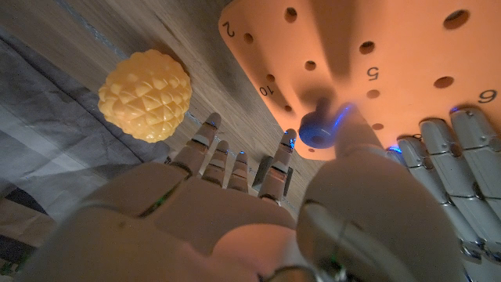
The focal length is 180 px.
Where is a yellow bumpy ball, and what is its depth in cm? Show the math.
Location: (145, 92)
Endpoints: (123, 130), (171, 58)
Size in pixels = sqrt((171 - 123)^2 + (130 - 58)^2) = 87 px
Physical size: about 9.0 cm
Distance = focal length * physical size / size in pixels = 180 * 9.0 / 87 = 18.6 cm
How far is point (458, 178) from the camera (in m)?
0.140
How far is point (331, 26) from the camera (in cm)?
11.3
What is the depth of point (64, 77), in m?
0.375
